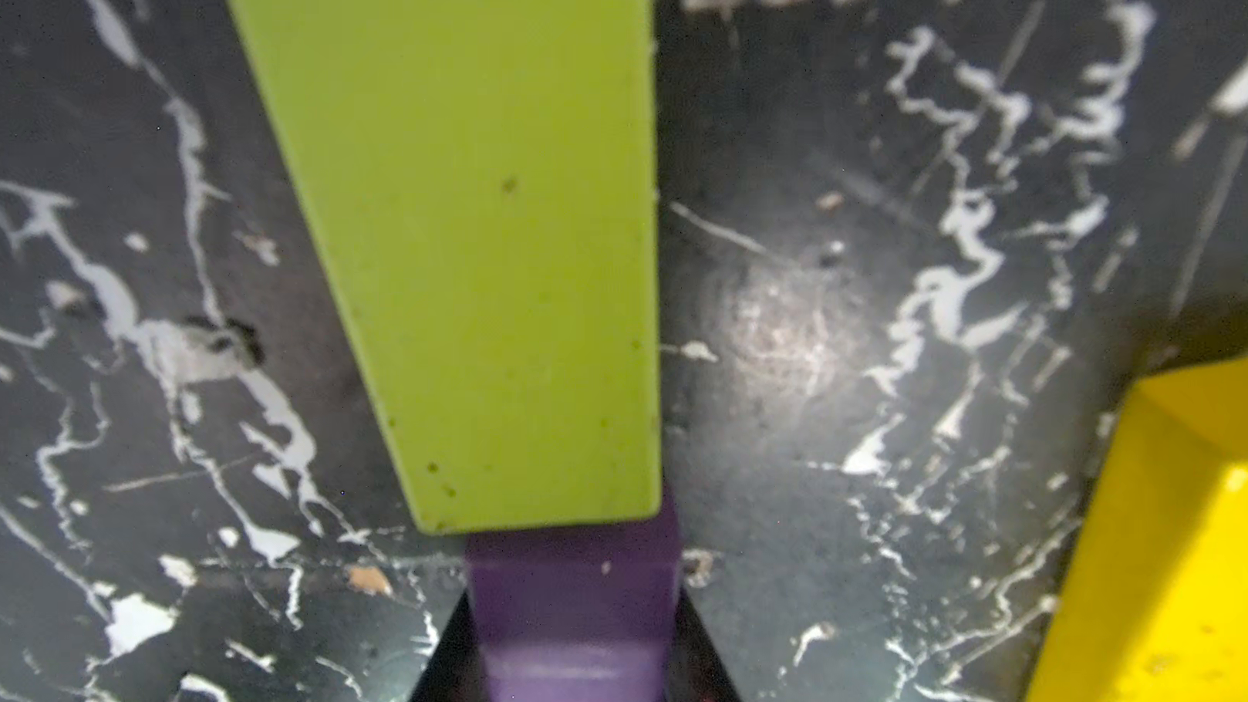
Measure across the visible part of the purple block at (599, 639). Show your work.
True size ≈ 2.9 cm
Edges: (483, 658), (673, 628)
Size in pixels = √((673 - 483)² + (658 - 628)²) = 192 px
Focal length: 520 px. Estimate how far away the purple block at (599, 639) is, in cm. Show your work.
Distance = focal length × true size / size in pixels = 520 × 2.9 / 192 = 7.9 cm
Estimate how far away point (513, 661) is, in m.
0.078
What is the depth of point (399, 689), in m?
0.113
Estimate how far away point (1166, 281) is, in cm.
6.1
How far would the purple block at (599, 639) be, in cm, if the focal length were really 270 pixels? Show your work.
Distance = focal length × true size / size in pixels = 270 × 2.9 / 192 = 4.1 cm
